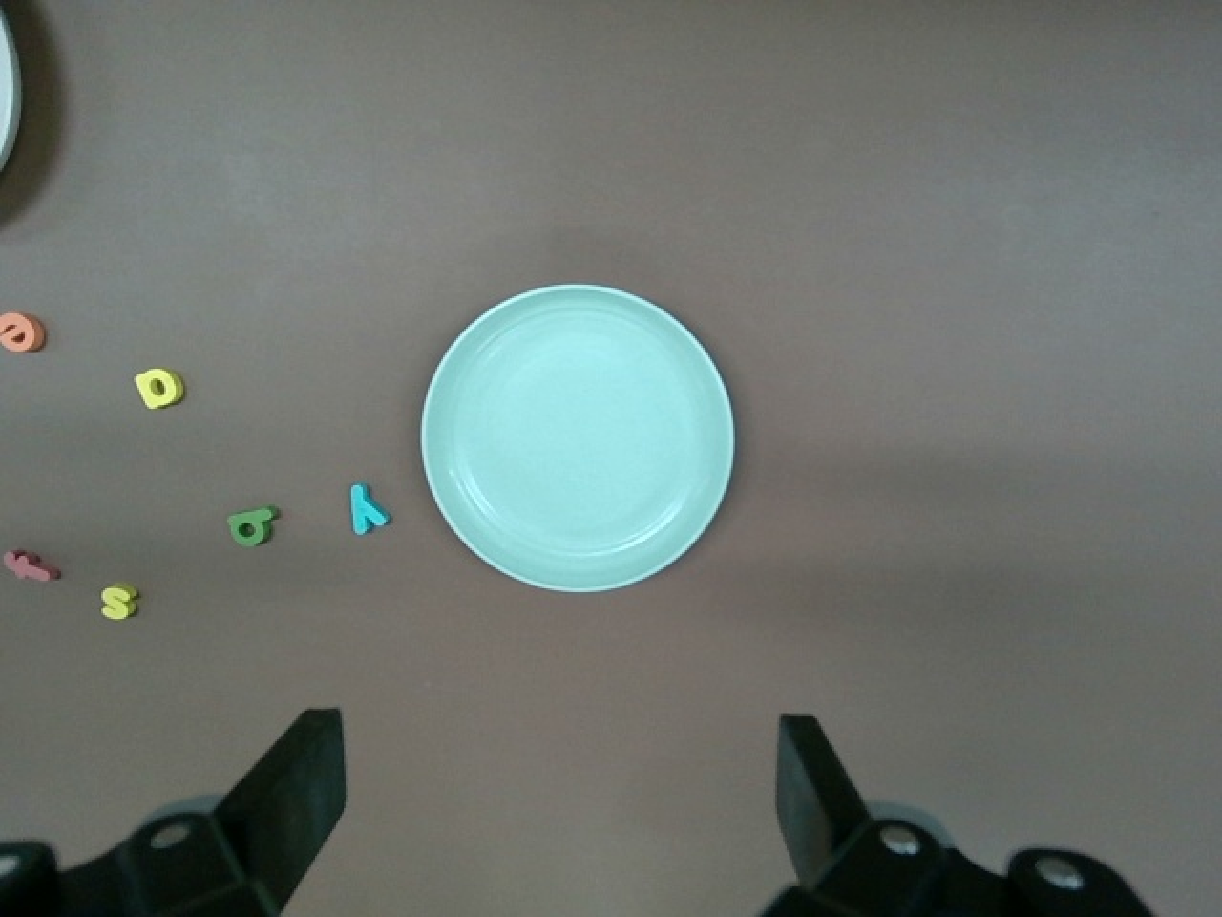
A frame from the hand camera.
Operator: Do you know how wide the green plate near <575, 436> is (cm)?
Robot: 19.9 centimetres
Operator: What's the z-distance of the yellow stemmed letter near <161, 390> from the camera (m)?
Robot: 0.498 metres
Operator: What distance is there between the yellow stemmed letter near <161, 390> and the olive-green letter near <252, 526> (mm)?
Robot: 110 millimetres
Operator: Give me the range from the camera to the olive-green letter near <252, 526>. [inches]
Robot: 20.3 inches
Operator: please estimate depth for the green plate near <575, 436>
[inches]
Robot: 19.3 inches
